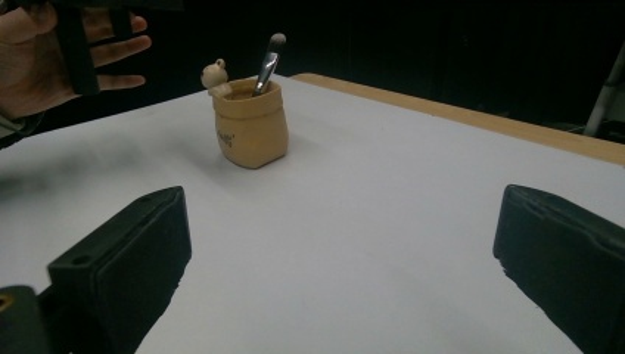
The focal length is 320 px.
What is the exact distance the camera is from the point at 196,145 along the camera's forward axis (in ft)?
1.337

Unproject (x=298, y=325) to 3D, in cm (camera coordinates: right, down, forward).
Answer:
(-0.7, 8.6, 18.6)

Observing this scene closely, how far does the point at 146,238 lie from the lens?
64mm

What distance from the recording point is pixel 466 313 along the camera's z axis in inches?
7.24

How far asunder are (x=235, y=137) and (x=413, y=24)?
130.1 cm

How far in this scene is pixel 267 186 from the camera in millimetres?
314

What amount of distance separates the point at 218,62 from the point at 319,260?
22.8 centimetres

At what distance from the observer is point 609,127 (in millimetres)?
1339

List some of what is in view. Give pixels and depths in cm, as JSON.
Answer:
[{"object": "cup", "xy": [251, 123], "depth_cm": 31.9}]

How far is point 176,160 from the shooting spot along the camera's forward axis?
0.377m

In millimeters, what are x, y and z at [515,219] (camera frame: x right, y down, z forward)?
(51, 10, 80)

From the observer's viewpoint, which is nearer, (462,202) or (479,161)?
(462,202)

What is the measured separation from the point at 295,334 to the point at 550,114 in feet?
5.793

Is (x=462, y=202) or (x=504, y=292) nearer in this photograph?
(x=504, y=292)

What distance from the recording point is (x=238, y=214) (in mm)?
279

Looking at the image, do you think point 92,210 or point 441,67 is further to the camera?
point 441,67

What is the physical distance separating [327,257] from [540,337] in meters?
0.129

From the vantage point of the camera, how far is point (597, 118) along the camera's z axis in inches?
49.97
